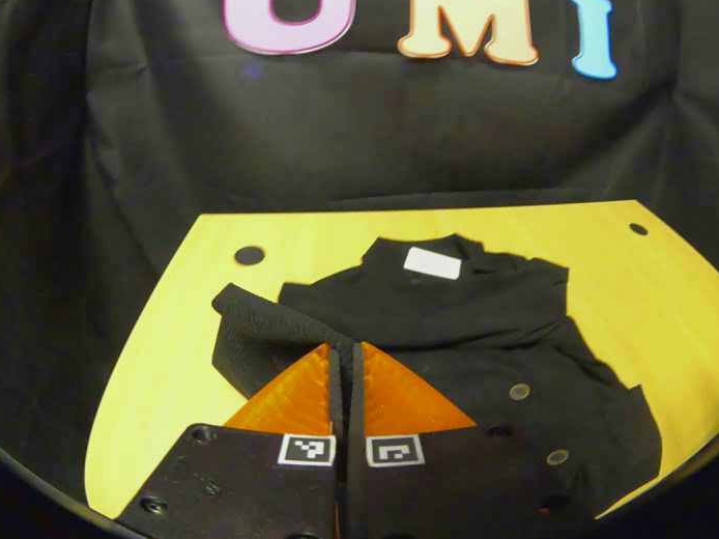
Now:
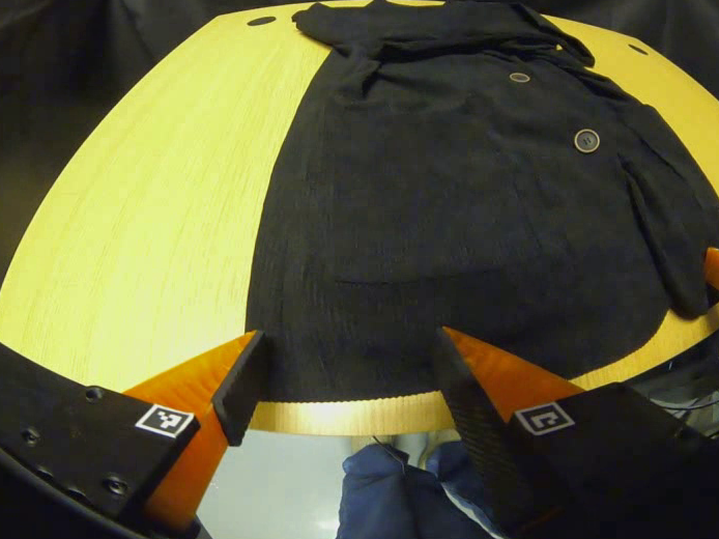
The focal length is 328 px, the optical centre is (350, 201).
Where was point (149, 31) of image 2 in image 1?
[129, 203]
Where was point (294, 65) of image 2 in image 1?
hidden
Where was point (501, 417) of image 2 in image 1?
on the gripper
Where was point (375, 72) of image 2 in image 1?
hidden
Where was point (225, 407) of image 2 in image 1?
on the gripper
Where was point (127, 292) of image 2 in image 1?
out of view
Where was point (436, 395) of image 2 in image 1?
out of view
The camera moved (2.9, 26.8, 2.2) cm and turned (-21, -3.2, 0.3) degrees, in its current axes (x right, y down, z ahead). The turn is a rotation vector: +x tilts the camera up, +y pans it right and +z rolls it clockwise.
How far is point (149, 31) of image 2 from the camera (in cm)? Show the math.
Same point in image 1: (129, 203)
Lens distortion: too large to triangulate
Depth ~ 64.7 cm
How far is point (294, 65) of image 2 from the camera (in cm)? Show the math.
Same point in image 1: hidden, so can't triangulate
Depth ~ 32.1 cm
